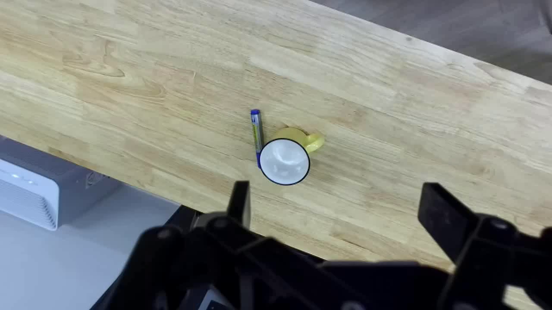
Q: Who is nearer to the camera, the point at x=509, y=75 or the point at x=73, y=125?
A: the point at x=509, y=75
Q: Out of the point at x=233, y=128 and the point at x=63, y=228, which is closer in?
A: the point at x=233, y=128
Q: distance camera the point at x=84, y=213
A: 1.333 m
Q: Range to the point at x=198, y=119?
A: 0.675 m
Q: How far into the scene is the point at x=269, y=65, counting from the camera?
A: 0.604 m
